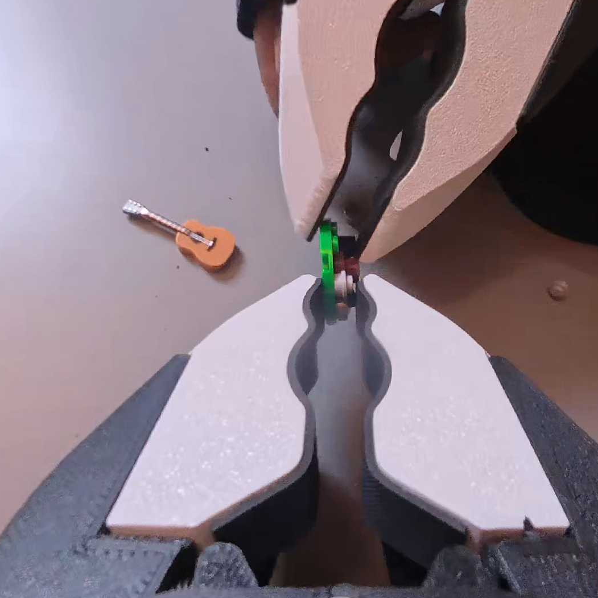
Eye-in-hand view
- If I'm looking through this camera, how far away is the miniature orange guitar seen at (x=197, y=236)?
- 16.4 cm
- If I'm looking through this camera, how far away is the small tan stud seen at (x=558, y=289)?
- 18.6 cm
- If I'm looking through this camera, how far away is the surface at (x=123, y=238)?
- 16.5 cm
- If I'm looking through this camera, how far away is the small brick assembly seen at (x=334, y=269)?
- 12.5 cm
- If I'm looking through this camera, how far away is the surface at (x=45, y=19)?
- 19.2 cm
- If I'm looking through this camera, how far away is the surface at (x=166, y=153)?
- 18.0 cm
